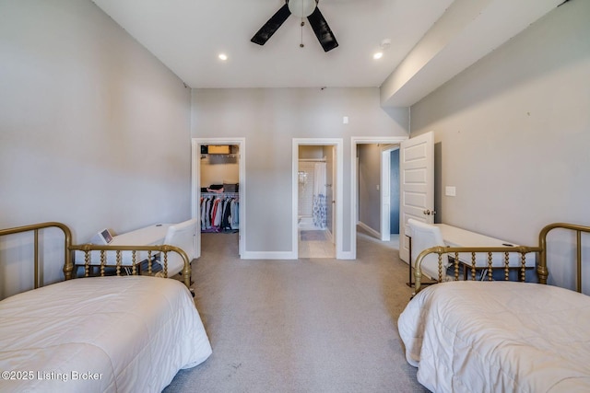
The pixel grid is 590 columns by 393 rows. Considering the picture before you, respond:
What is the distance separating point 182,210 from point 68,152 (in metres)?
1.71

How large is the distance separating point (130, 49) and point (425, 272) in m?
3.81

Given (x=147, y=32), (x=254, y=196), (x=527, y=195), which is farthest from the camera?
(x=254, y=196)

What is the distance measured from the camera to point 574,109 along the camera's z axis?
57.5 inches

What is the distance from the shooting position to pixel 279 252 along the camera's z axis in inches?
137

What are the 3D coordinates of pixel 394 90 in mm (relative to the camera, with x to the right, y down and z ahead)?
(1364, -1459, 2932)

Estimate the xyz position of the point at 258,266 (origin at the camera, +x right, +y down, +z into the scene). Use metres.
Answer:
(-0.54, 1.04, 3.17)

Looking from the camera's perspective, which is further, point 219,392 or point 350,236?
point 350,236

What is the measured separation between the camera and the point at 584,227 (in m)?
1.35

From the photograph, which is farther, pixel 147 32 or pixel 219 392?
pixel 147 32

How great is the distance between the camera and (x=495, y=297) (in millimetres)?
1168

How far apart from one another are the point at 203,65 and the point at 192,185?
1.75 meters

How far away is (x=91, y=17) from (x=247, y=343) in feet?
9.85

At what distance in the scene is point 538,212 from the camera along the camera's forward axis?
1675mm

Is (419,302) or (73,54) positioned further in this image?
(73,54)

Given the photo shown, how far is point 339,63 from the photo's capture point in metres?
2.73

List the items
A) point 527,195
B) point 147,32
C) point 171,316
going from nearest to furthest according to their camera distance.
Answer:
point 171,316, point 527,195, point 147,32

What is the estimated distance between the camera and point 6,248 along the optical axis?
4.30 feet

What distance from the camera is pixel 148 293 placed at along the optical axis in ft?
3.95

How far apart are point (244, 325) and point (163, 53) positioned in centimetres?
314

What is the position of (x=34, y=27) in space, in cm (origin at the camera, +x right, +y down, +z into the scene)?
(-172, -112, 141)

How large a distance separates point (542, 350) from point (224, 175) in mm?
5958

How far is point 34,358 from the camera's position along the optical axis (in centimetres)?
74
